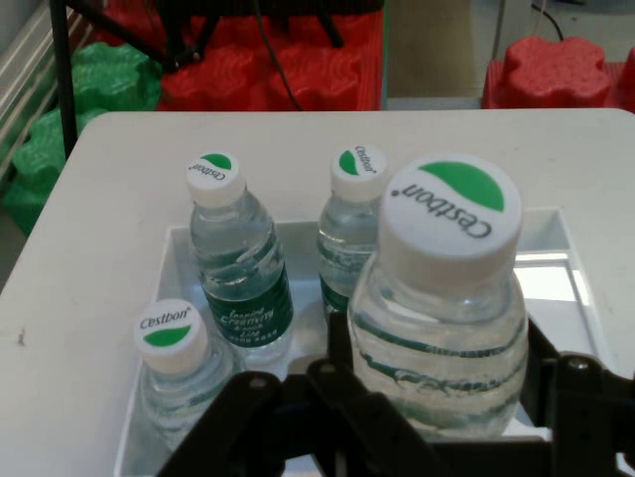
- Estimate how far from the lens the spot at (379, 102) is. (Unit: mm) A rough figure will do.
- 864 mm
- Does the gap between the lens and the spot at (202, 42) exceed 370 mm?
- Yes
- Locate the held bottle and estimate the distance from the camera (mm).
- (442, 309), 146 mm
